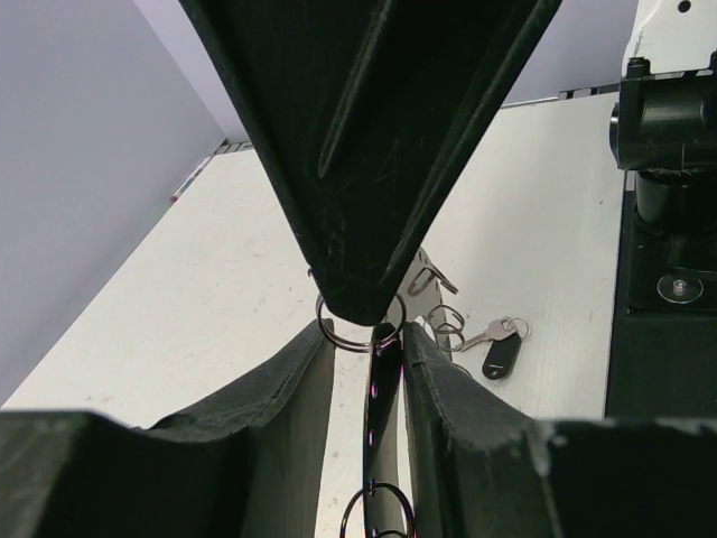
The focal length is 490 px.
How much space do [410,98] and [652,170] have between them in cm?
32.6

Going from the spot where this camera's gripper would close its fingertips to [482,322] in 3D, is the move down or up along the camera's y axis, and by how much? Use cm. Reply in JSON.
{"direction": "down", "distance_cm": 2.8}

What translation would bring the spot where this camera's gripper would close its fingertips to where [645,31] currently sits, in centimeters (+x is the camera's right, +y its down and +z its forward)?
(17.8, -16.8, 14.5)

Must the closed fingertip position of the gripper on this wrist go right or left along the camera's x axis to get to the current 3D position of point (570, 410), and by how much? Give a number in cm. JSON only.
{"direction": "right", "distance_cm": 14.8}

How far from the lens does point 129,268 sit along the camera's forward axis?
0.759 metres

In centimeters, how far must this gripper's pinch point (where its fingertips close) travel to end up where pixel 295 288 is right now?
41.6

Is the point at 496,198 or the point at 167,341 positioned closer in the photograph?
the point at 496,198

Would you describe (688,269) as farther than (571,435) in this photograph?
Yes

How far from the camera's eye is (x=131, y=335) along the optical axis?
0.631 m

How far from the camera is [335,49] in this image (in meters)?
0.084

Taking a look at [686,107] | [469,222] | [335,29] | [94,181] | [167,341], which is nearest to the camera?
[335,29]

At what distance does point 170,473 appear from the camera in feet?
0.147

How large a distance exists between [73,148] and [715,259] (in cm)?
82.2

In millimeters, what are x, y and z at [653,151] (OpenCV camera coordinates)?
(199, -79, 315)

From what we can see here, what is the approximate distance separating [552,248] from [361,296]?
15.02 inches

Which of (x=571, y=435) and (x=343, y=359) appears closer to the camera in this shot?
(x=571, y=435)

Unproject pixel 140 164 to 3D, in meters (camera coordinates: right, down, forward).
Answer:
(-0.369, -0.178, 0.842)

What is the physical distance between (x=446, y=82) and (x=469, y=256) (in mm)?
404

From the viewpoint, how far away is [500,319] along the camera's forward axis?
0.407m

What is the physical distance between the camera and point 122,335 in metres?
0.639

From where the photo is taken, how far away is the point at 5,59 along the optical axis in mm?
668

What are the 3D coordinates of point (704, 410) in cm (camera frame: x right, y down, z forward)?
(22.2, 9.1, 29.6)

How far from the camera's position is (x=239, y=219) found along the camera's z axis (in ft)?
2.373

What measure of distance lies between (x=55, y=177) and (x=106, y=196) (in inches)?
3.16

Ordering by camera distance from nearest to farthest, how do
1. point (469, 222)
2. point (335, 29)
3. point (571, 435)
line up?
point (571, 435) < point (335, 29) < point (469, 222)

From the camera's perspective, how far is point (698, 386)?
0.306 meters

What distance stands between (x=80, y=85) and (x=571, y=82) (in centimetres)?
71.5
